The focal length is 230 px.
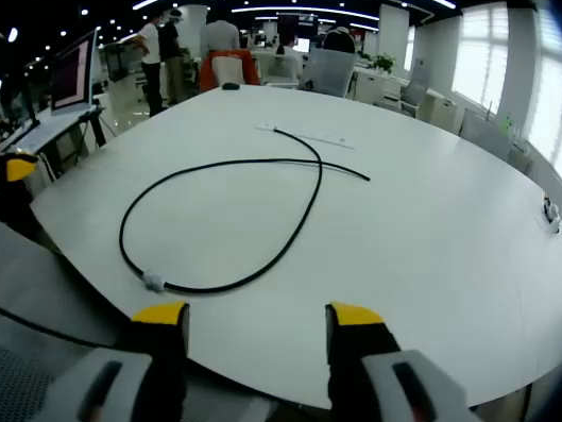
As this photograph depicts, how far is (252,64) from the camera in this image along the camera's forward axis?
2.10 metres

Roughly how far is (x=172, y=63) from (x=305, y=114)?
10.816ft

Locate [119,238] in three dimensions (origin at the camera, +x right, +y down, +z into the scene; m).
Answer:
(-0.256, 0.046, 0.288)

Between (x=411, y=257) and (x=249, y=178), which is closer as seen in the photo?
(x=411, y=257)

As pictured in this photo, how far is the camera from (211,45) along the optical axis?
2269 millimetres

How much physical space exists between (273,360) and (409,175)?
50.4cm

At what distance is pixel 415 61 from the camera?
3.67 meters

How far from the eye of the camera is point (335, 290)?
26.7 centimetres

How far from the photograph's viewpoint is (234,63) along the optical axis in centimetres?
196.2

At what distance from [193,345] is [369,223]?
318mm

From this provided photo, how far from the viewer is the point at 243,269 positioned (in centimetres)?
28.2

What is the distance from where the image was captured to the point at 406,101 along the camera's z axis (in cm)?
214.5

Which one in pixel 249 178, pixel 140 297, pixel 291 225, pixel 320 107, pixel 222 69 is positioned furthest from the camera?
pixel 222 69

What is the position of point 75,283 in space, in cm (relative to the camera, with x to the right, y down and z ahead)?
(-31.0, 11.5, 22.1)

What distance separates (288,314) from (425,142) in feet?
2.60

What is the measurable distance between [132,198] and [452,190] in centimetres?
75.5

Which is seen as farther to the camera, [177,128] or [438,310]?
[177,128]

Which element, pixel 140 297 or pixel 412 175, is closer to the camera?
pixel 140 297

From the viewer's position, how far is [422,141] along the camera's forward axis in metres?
0.69

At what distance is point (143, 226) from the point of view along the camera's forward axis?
0.32 m

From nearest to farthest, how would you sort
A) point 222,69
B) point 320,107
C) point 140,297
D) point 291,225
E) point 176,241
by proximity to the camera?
point 140,297
point 176,241
point 291,225
point 320,107
point 222,69

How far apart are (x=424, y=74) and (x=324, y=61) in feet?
13.20

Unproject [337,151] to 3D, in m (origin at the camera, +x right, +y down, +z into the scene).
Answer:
(0.145, -0.150, 0.545)
